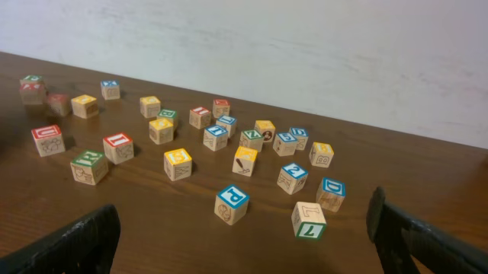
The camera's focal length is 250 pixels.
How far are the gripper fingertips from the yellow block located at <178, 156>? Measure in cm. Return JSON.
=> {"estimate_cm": 26.5}
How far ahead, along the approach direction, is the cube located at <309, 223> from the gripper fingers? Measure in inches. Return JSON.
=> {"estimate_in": 5.7}
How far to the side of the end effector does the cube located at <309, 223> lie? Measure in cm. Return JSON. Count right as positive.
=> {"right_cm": 7.7}
